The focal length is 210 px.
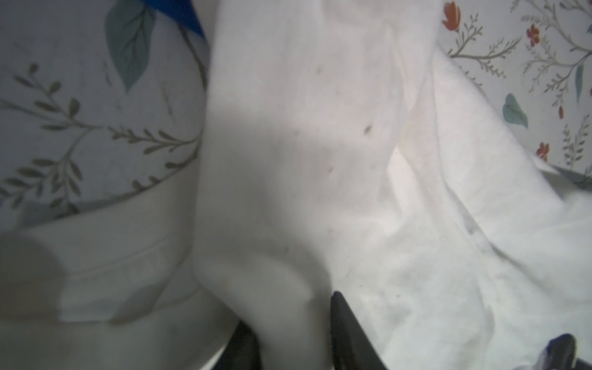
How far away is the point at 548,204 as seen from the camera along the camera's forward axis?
13.9 centimetres

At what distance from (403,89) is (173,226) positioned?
116 millimetres

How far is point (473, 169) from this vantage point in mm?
127

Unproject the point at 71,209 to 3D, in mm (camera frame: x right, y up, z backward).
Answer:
(-81, -8, -77)

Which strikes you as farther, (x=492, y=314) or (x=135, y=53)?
(x=492, y=314)

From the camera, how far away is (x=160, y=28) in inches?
3.22

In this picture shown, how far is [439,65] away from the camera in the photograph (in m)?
0.114

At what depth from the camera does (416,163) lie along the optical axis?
0.358ft

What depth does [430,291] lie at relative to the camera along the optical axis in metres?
0.120

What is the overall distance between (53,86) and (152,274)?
0.235 feet

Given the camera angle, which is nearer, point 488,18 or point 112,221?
point 112,221

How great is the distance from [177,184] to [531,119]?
23.7 cm

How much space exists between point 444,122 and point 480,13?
79mm

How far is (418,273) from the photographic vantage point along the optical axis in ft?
0.384

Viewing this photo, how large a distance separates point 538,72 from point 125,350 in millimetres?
293

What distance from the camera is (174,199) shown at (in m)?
0.087

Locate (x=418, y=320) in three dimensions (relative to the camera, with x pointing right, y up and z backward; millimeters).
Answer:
(70, -72, -120)

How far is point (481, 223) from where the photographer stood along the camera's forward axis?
0.132 metres

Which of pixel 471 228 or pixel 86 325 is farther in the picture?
pixel 471 228

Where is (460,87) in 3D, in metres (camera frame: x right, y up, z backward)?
(0.093, 0.052, -0.120)

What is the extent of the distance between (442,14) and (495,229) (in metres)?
0.127
